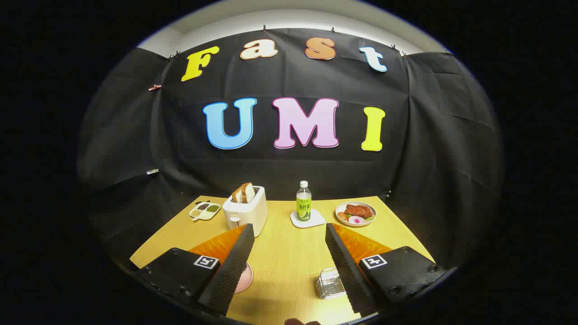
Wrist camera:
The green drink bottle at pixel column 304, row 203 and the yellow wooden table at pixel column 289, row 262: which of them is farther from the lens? The green drink bottle
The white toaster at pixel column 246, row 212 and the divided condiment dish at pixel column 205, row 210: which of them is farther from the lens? The divided condiment dish
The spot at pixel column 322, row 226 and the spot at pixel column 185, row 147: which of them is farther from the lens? The spot at pixel column 185, row 147
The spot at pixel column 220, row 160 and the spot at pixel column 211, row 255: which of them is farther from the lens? The spot at pixel column 220, row 160
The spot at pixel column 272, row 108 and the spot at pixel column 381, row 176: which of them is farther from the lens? The spot at pixel column 381, row 176
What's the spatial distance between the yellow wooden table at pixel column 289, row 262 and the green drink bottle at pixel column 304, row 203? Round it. 0.27 m
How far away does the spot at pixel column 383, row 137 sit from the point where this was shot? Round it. 0.76 m
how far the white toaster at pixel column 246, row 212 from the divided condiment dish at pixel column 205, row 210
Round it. 0.41 m
